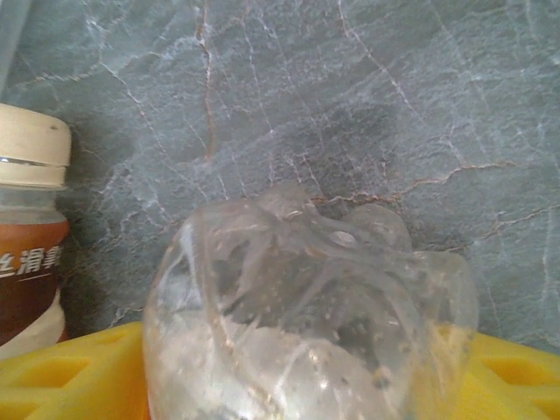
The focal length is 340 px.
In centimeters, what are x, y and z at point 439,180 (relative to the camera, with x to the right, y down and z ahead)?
(4.2, -0.7, 9.1)

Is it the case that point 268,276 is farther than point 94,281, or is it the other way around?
point 94,281

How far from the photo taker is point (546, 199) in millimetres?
88

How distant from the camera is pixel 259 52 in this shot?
0.306ft

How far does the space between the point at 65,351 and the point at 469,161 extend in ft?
0.35

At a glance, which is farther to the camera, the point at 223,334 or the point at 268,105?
the point at 268,105

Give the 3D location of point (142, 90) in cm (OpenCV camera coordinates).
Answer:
(-4.2, -3.4, 10.0)

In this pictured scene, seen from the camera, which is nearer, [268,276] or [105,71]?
[268,276]

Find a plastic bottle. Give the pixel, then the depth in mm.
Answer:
(306, 325), 60 mm

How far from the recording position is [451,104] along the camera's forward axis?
88 mm

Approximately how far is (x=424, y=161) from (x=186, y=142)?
0.07 m

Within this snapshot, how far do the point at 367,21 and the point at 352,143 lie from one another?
3.1cm

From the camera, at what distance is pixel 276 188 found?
0.324 feet

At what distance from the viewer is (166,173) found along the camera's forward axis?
4.07 inches

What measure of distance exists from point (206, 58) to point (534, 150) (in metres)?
0.09

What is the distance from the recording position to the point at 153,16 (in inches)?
3.79

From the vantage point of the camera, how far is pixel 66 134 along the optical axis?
0.10 metres

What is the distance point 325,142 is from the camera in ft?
0.31
